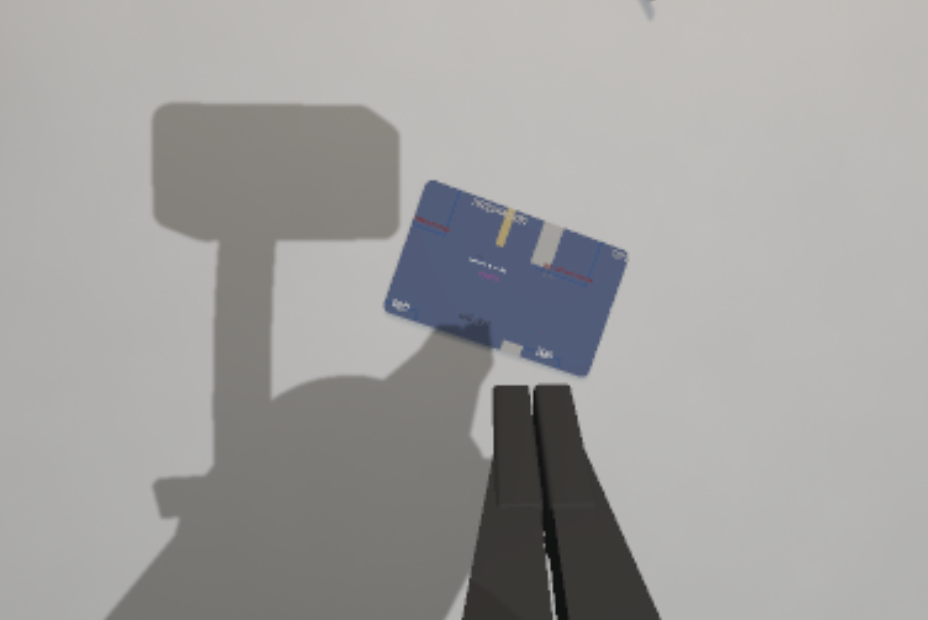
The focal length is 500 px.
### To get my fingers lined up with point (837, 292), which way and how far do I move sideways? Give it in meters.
0.138 m to the right or so.

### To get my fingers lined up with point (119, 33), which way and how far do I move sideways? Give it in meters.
0.143 m to the left or so.

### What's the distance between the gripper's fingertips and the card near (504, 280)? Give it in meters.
0.076 m.

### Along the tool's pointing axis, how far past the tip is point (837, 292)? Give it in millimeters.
87 mm ahead.

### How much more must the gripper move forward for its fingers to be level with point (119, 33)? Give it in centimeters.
It's 10.3 cm.

